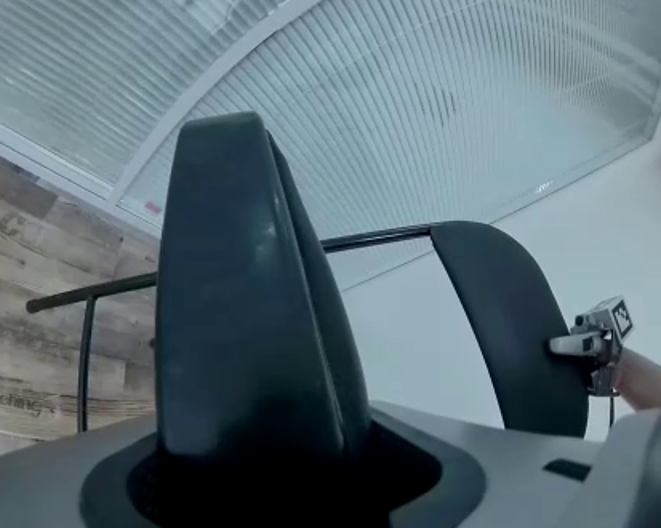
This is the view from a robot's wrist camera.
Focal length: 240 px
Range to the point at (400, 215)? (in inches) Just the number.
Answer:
37.4
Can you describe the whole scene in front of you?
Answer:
A large dark gripper part fills the middle of my view, with a thin dark metal frame and a curved black panel behind it. A small device with a black-and-white marker is up against the panel on the right. In the background there are ribbed translucent panels, a pale plain surface and wood-look planks.
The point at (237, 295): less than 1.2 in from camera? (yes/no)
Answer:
no
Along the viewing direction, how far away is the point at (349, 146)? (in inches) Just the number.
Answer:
26.1
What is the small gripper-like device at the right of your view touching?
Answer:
It is touching the edge of the curved black panel.
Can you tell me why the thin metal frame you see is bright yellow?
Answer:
The thin metal frame isn't yellow; it is dark, close to black.
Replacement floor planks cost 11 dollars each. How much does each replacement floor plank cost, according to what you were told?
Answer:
11 dollars
